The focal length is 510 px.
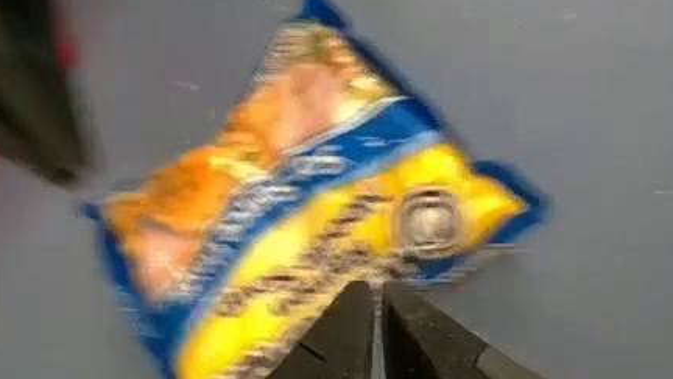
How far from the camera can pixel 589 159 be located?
16.6 centimetres

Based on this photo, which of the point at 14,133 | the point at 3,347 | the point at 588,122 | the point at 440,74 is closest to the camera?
the point at 14,133

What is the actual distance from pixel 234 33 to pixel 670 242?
0.667ft

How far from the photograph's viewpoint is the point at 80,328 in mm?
230

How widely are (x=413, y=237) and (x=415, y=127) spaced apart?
35mm

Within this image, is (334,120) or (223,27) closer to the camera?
(334,120)

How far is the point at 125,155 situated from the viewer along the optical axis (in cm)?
25.6

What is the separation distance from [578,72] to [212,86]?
0.159 metres

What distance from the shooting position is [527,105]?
0.181 meters

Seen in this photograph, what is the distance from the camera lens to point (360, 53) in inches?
7.11

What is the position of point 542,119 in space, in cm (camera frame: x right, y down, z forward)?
(7.1, -2.4, 17.7)

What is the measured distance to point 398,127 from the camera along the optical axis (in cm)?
16.1

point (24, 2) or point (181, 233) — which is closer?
point (24, 2)

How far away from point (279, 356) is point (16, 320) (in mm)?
171

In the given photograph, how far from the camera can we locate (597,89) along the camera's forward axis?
17.3 centimetres

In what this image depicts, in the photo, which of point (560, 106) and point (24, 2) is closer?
point (24, 2)

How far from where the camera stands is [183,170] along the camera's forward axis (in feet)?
0.626

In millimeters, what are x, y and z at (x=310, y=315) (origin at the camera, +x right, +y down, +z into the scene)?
(-8, 39, 155)

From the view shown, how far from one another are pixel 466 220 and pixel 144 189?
122 millimetres

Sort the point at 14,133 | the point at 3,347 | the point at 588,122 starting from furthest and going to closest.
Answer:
the point at 3,347 → the point at 588,122 → the point at 14,133

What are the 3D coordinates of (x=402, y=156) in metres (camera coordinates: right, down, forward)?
(0.020, -0.010, 0.157)

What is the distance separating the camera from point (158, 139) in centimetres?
24.9

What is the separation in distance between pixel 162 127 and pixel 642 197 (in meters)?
0.206
